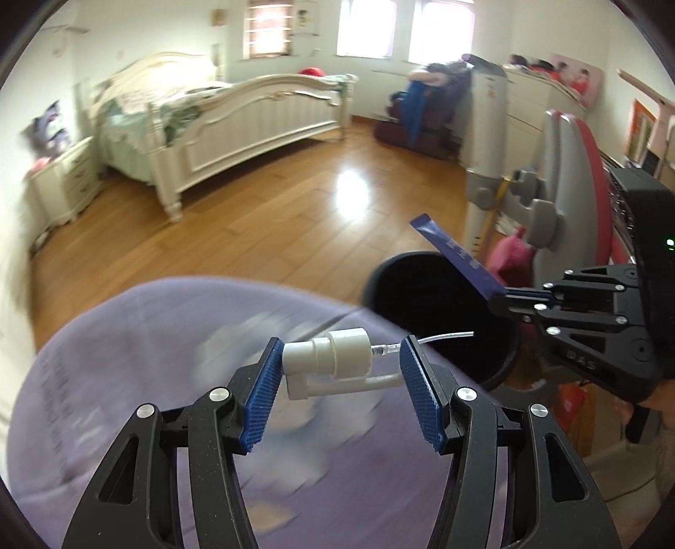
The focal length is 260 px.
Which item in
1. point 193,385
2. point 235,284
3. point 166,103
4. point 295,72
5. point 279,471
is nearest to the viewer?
point 279,471

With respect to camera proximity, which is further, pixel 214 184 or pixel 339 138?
pixel 339 138

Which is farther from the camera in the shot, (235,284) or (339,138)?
(339,138)

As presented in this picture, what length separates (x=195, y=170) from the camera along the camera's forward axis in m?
1.171

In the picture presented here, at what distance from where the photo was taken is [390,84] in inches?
92.57

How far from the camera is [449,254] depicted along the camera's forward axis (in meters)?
0.182

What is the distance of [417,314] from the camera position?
515 mm

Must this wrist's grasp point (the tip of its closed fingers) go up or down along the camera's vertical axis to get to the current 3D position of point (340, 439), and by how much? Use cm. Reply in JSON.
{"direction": "down", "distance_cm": 6.9}

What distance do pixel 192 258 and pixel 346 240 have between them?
0.695m

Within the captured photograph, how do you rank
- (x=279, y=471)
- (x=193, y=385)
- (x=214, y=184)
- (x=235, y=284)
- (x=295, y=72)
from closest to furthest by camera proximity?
(x=279, y=471), (x=193, y=385), (x=235, y=284), (x=214, y=184), (x=295, y=72)

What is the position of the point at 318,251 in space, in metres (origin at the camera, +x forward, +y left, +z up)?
(1.080, 0.090, 0.133)

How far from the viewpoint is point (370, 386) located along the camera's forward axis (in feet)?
0.358

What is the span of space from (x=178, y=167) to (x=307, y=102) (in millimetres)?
1128

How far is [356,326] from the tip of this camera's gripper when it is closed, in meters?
0.081

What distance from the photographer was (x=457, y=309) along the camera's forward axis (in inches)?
18.78

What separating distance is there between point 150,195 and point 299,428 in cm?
194.9

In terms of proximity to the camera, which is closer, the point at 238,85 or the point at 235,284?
the point at 235,284

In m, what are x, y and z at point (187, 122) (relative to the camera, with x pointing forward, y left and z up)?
(0.957, 0.765, 0.809)

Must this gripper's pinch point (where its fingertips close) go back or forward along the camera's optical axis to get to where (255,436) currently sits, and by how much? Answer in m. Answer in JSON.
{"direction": "back", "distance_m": 0.063}

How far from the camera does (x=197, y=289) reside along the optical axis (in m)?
0.218

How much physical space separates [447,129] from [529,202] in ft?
7.352

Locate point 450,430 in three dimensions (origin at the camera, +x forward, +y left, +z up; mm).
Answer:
(59, -31, -40)

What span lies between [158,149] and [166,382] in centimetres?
124.4

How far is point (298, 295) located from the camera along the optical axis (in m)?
0.228

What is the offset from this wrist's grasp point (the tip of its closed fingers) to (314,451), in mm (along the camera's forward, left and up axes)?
(14, 16, -76)

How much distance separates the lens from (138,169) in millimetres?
1150

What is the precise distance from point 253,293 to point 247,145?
5.148ft
